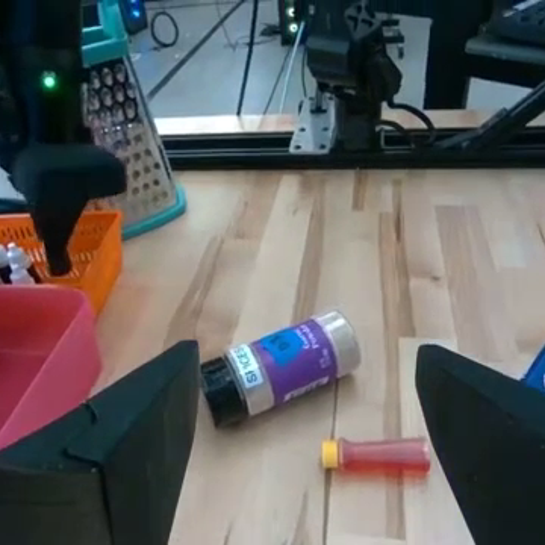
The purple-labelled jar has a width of 0.05 metres.
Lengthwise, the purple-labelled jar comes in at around 0.11 metres.
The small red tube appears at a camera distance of 0.30 metres.
